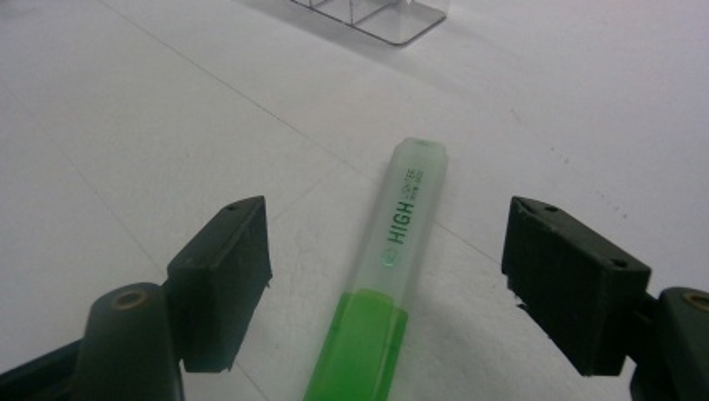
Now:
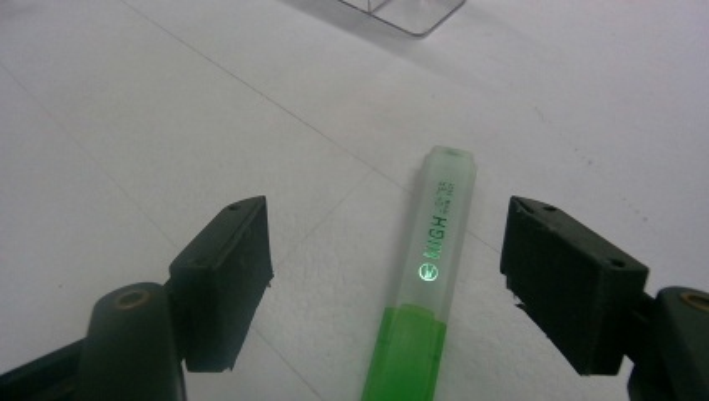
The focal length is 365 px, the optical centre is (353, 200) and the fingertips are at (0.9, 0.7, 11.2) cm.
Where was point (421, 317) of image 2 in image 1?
[378, 303]
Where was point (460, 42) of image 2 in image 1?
[439, 52]
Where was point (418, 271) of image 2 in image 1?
[380, 256]
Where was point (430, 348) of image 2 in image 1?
[386, 336]
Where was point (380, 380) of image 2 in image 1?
[327, 369]
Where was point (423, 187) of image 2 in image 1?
[391, 176]
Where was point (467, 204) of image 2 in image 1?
[436, 194]
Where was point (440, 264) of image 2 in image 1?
[403, 250]
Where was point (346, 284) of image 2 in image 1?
[305, 274]
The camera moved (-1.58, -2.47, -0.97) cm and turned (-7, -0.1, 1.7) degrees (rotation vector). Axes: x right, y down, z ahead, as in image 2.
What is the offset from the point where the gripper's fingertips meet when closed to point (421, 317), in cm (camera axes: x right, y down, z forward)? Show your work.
In image 1: (378, 303)
Lens distortion: small
With the camera's turn undone = (378, 303) rotated by (7, 0.1, -1.7) degrees = (380, 255)
Shift in y = 255 - 317 = -62 px
Pixels from centre = 255 - 200 = 55 px
Depth = (focal length · move down - pixels from centre · move ahead) / shift = (365 · (-2.47) - 55 · (-0.97)) / (-62) = (-901.55 - (-53.35)) / (-62) = -848.2 / (-62) = 13.7 cm
Right of the camera = (x - centre x) · depth / focal length = (421 - 353) · 13.7 / 365 = 2.6 cm
Down from the camera = (y - centre y) · depth / focal length = (317 - 200) · 13.7 / 365 = 4.4 cm
Offset = (right, down, depth) - fingertips = (2.6, 4.4, 13.7) - (0.9, 0.7, 11.2) = (1.7, 3.7, 2.5) cm
Would closing now pinch that exact spot? no
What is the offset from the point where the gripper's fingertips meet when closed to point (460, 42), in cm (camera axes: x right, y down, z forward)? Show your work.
In image 1: (439, 52)
Lens distortion: small
With the camera's turn undone = (439, 52) rotated by (7, 0.1, -1.7) degrees = (440, -6)
Shift in y = -6 - 42 = -48 px
Pixels from centre = -6 - 200 = -206 px
Depth = (focal length · move down - pixels from centre · move ahead) / shift = (365 · (-2.47) - (-206) · (-0.97)) / (-48) = (-901.55 - 199.82) / (-48) = -1101.37 / (-48) = 22.9 cm
Right of the camera = (x - centre x) · depth / focal length = (460 - 353) · 22.9 / 365 = 6.7 cm
Down from the camera = (y - centre y) · depth / focal length = (42 - 200) · 22.9 / 365 = -9.9 cm
Offset = (right, down, depth) - fingertips = (6.7, -9.9, 22.9) - (0.9, 0.7, 11.2) = (5.8, -10.6, 11.7) cm
Would closing now pinch that exact spot? no
